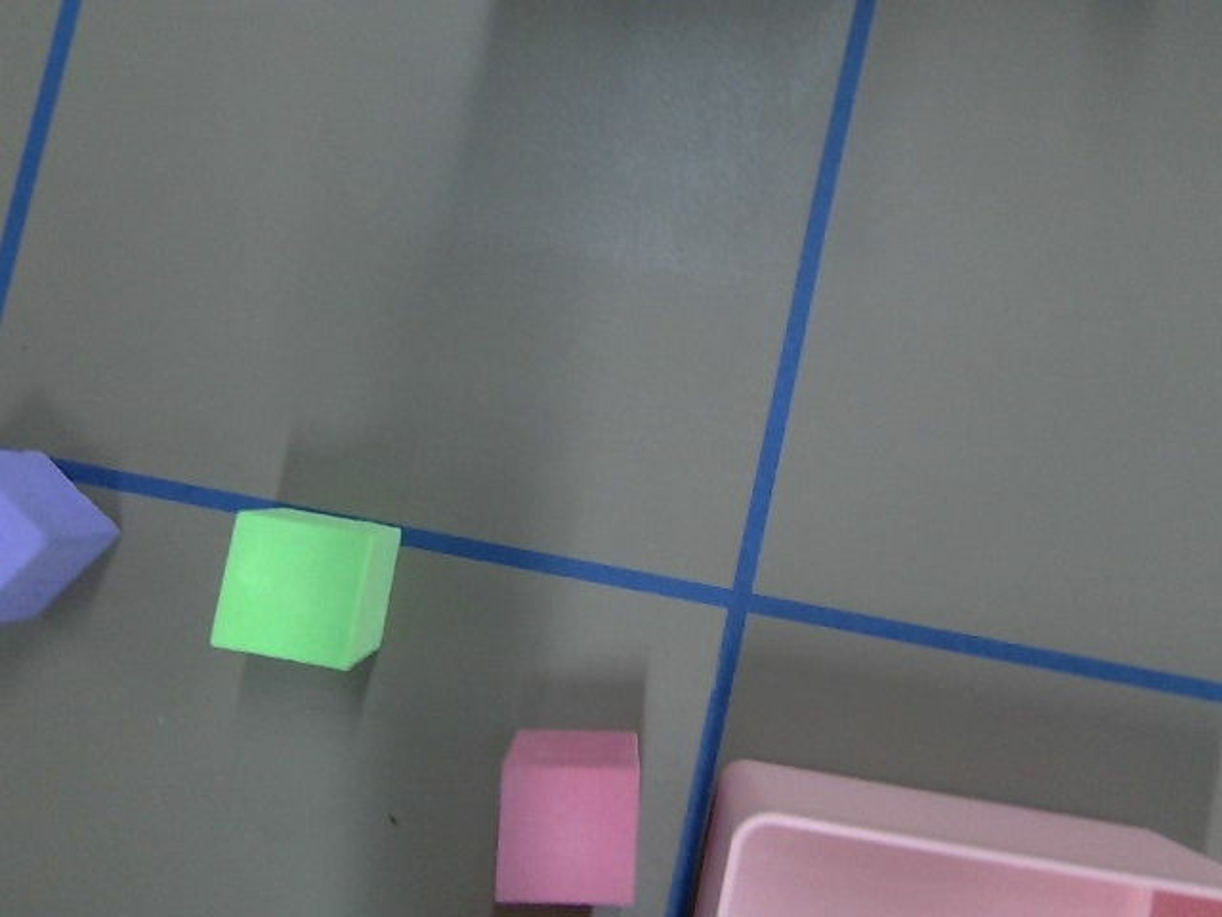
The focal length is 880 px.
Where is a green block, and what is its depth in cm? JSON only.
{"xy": [308, 574], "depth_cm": 38.5}
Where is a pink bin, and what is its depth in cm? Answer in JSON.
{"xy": [799, 816], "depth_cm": 34.5}
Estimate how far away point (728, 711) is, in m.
0.447
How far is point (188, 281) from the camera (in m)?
0.450
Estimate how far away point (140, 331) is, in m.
0.449
